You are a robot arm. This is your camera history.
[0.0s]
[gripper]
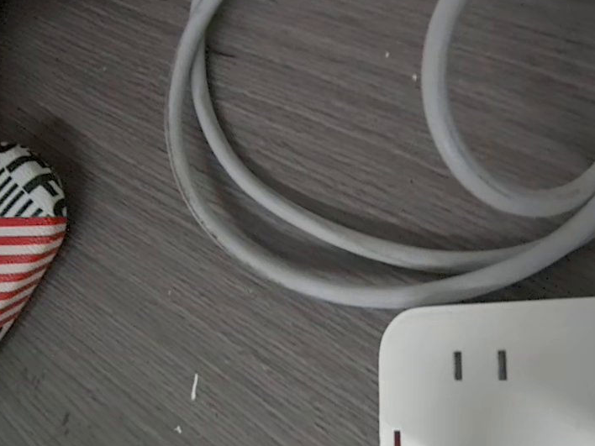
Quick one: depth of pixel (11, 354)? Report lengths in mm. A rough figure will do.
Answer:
297 millimeters.
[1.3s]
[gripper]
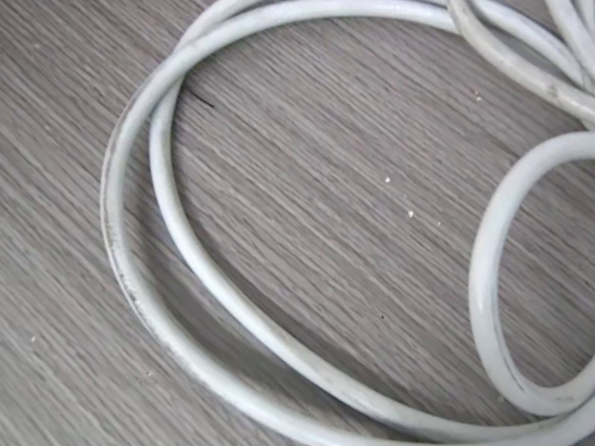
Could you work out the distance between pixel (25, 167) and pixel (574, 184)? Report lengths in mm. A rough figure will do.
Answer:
193 millimeters.
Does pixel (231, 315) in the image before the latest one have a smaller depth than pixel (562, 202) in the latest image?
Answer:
No.
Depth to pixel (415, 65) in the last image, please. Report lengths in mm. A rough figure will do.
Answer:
211 millimeters.
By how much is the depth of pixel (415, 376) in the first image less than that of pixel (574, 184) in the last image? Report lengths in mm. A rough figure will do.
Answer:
27 millimeters.
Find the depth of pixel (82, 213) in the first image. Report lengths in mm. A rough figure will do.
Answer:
285 millimeters.
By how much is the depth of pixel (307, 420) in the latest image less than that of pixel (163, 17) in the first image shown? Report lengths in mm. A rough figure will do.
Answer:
117 millimeters.
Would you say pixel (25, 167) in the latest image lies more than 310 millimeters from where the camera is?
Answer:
No.
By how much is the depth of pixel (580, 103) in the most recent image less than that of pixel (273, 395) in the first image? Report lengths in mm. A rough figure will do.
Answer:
51 millimeters.
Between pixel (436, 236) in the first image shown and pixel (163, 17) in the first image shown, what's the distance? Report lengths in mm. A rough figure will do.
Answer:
164 millimeters.
